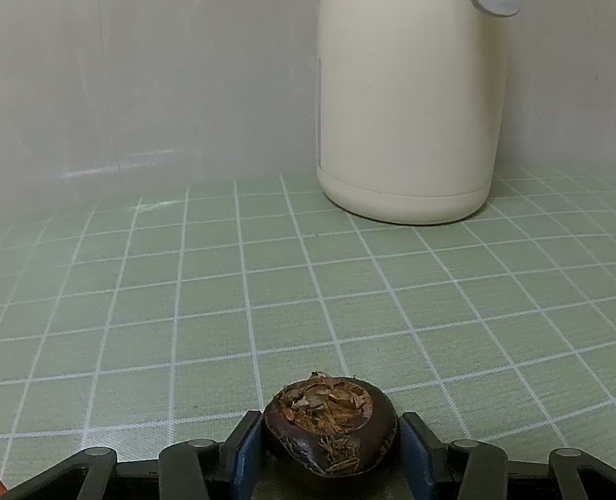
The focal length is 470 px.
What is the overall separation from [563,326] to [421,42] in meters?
0.17

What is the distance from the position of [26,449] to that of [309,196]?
0.864 feet

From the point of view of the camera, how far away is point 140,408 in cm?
17.7

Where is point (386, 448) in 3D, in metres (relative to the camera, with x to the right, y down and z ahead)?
(0.023, 0.058, 0.128)

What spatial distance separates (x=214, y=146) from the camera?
0.39m

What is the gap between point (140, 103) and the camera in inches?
14.46

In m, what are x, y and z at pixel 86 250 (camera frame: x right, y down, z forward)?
(-0.151, -0.003, 0.297)

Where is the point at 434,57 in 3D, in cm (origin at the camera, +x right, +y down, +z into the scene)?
(7.1, -11.3, 24.8)

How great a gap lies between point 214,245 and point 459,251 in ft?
0.50

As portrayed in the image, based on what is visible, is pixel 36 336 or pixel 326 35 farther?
pixel 326 35

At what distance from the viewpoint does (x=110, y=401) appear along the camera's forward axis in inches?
7.08

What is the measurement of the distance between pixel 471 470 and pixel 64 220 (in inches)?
13.87

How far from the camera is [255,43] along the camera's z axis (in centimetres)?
35.9

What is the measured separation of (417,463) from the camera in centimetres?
10.7

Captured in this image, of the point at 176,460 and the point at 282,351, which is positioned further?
the point at 282,351

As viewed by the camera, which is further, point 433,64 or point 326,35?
point 326,35

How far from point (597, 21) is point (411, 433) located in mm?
469

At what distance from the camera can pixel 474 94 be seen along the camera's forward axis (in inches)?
10.39

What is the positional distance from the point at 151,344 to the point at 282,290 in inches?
2.92

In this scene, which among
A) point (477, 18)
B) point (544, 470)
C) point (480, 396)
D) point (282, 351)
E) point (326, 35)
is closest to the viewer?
point (544, 470)

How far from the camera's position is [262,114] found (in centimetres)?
38.7

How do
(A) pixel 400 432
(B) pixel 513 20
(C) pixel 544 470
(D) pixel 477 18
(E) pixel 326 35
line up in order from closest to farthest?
(C) pixel 544 470, (A) pixel 400 432, (D) pixel 477 18, (E) pixel 326 35, (B) pixel 513 20

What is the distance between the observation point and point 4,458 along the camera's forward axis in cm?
14.9
